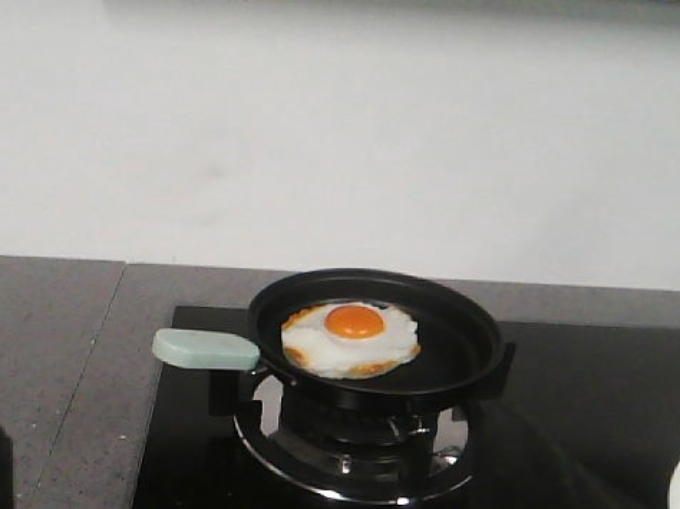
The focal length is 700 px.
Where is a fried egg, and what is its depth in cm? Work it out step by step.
Pixel: (356, 340)
Edge pixels: (281, 339), (416, 339)
Span in pixels = 416 − 281 = 135 px
Physical span ≈ 9.2 cm
Distance from the camera = focal length × physical span / span in pixels = 700 × 9.2 / 135 = 47.7 cm
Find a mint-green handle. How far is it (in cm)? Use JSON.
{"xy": [202, 350], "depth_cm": 37.2}
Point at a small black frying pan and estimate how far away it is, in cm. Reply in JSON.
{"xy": [461, 362], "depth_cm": 46.4}
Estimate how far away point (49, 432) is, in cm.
48.8
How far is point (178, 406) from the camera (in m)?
0.52
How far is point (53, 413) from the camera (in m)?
0.51
